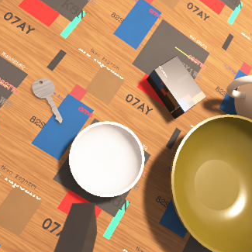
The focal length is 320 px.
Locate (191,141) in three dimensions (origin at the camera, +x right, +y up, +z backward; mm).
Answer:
(80, -19, -386)

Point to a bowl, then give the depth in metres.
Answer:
(106,159), 0.379 metres

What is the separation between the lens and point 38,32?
399mm

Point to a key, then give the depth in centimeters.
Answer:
[46, 94], 38.2 centimeters

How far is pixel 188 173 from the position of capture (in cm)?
39.7

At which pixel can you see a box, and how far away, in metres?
(175, 87), 0.387 metres

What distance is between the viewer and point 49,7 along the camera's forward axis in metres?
0.409

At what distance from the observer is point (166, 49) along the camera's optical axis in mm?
435

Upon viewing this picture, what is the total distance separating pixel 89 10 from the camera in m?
0.421

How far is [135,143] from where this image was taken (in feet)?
1.232

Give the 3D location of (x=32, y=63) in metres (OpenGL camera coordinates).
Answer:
(-0.110, 0.075, -0.389)

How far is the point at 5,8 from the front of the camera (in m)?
0.397

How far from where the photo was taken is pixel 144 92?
1.356 feet
